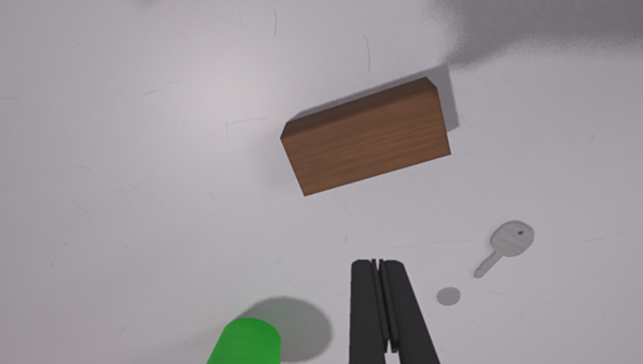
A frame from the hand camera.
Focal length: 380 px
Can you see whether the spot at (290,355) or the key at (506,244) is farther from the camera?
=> The spot at (290,355), I'd say.
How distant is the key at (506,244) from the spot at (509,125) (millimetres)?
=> I'd say 92 mm.
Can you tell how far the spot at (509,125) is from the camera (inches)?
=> 9.6 in.
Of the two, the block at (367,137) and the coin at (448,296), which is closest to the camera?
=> The block.
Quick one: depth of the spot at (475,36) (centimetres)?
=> About 22.1 cm.
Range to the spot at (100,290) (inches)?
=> I'd say 12.8 in.
